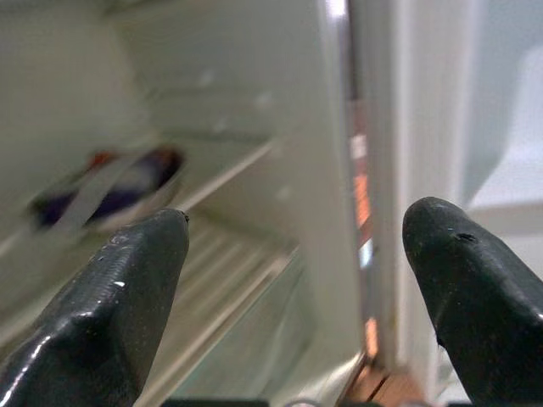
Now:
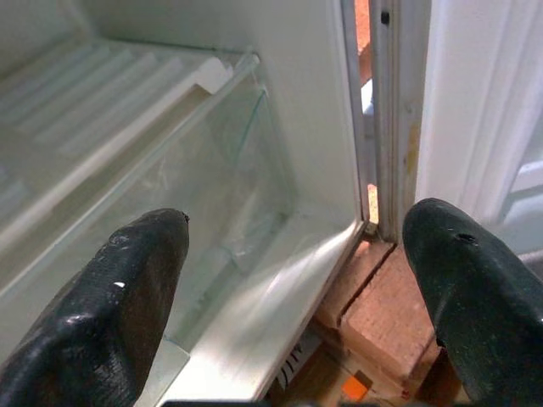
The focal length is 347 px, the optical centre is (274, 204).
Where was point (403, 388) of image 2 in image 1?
out of view
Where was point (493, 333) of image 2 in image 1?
on the gripper
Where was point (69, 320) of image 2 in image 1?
on the gripper
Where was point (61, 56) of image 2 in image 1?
hidden
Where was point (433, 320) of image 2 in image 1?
on the gripper
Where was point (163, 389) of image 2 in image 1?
out of view
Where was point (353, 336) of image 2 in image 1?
out of view
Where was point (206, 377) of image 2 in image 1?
out of view
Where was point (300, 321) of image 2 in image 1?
out of view
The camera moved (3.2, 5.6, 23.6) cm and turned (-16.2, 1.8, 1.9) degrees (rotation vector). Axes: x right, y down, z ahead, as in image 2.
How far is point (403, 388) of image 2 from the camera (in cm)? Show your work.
Match in image 1: out of view, so can't triangulate
Depth ≈ 48.1 cm
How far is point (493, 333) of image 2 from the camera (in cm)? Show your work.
Match in image 1: it moves with the camera, so can't triangulate
Depth ≈ 6.4 cm
